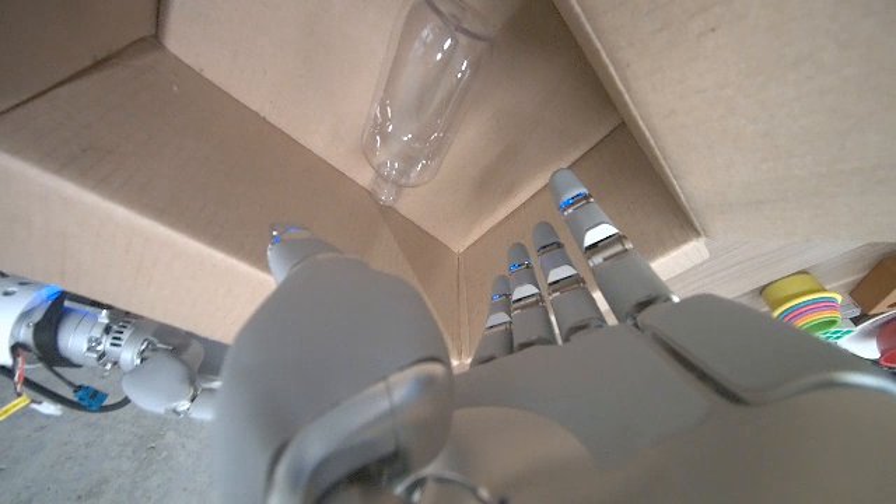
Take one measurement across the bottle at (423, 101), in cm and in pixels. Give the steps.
Physical span: about 6.2 cm
Edge pixels: (385, 87), (460, 116)
Span in the image = sqrt((460 - 385)^2 + (116 - 87)^2) = 80 px
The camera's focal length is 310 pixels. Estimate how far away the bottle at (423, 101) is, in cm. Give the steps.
Depth = focal length * physical span / span in the image = 310 * 6.2 / 80 = 24.0 cm
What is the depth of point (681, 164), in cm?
14.1
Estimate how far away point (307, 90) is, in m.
0.244
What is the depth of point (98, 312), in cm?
29.2
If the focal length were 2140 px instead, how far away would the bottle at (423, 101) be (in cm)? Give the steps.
Depth = focal length * physical span / span in the image = 2140 * 6.2 / 80 = 165.8 cm
